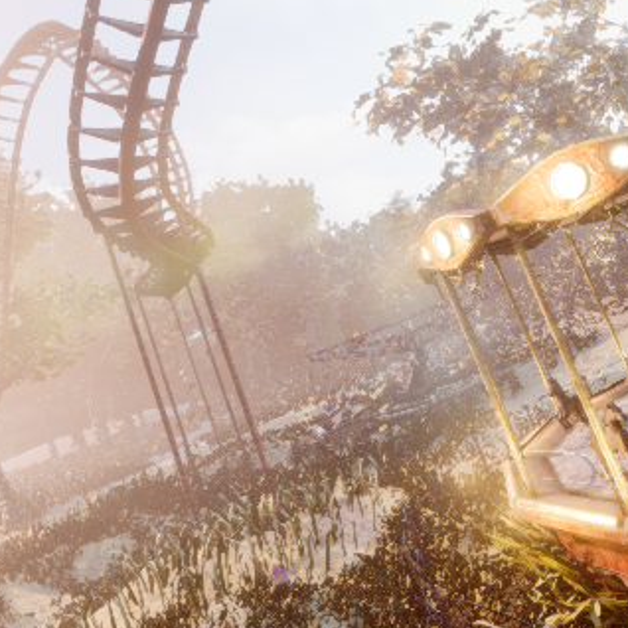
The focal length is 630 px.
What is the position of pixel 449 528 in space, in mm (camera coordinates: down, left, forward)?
(4288, -2857, 13650)

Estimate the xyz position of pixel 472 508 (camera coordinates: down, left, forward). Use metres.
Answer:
(3.89, -3.34, 13.55)

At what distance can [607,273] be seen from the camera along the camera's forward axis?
49.0 meters

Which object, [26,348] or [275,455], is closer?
[275,455]

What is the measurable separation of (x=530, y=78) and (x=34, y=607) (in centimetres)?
4910

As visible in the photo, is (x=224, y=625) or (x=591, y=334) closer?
(x=224, y=625)

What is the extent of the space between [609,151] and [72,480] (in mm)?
51323

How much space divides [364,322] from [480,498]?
195 feet

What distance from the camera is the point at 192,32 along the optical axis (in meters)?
13.6

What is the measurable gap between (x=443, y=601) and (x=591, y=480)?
2.47 m

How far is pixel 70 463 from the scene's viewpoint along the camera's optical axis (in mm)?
65542

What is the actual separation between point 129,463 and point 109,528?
104ft

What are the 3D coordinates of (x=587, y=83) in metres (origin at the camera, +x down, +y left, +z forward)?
(-19.67, -23.32, 49.66)

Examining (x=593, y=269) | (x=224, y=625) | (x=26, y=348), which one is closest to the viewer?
(x=224, y=625)

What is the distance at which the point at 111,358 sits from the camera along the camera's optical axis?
7983 centimetres

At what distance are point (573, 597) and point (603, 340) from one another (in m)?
21.4

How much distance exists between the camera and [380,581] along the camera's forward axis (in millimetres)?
12718

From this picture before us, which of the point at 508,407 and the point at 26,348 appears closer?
the point at 508,407

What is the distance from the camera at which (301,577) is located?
1324 cm

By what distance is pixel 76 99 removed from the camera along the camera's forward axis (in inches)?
562

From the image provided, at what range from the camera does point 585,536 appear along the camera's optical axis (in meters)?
7.81

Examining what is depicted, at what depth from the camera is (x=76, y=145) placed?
15232 mm

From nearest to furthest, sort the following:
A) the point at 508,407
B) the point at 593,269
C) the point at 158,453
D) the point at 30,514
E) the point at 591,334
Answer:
the point at 508,407 < the point at 591,334 < the point at 30,514 < the point at 593,269 < the point at 158,453
